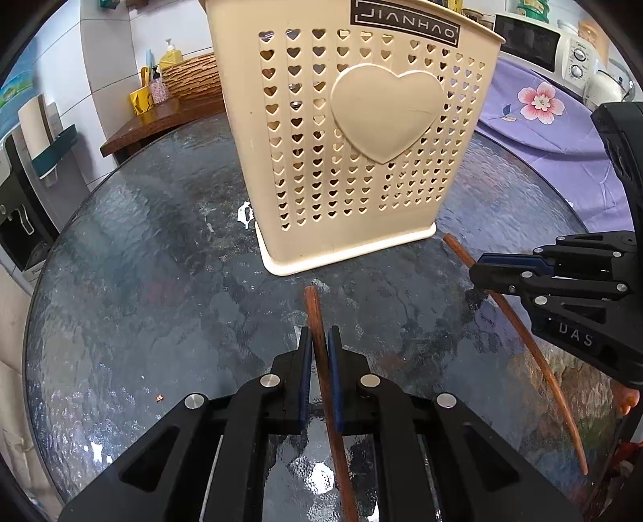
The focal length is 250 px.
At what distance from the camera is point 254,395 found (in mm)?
70

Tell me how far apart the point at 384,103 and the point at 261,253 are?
12.1 cm

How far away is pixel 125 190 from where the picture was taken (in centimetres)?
24.2

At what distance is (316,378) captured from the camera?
0.119m

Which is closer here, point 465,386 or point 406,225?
point 465,386

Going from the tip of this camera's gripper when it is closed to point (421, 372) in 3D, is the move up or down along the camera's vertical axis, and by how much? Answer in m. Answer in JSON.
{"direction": "down", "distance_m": 0.021}

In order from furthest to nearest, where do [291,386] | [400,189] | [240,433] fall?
[400,189] → [291,386] → [240,433]

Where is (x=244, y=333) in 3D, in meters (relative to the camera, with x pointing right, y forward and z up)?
(-0.044, 0.134, -0.036)

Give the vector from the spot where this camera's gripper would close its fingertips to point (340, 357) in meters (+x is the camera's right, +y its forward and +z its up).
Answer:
(0.008, -0.038, 0.000)

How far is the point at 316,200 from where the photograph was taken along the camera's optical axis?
119 millimetres

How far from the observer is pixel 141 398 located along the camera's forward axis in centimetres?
10.4

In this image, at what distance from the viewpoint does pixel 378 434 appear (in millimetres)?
56

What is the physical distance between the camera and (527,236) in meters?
0.187

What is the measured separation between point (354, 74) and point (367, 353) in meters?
0.131

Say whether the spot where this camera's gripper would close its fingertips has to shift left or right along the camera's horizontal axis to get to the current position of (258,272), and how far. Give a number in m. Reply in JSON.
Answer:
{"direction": "left", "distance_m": 0.041}

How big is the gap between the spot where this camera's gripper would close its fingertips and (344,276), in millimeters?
44

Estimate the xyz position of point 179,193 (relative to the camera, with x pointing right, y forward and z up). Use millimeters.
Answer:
(-151, 222, 81)

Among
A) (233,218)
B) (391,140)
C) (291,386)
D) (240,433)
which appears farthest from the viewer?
(233,218)

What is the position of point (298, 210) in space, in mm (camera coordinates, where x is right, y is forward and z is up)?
(-11, 123, 30)

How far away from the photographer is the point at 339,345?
101 mm

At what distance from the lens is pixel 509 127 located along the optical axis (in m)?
0.459

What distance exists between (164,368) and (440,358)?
0.162 metres

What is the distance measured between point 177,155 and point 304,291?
0.302 metres

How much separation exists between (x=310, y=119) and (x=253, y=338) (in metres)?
0.114

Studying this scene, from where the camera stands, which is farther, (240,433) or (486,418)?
(486,418)

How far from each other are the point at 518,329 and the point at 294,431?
159mm
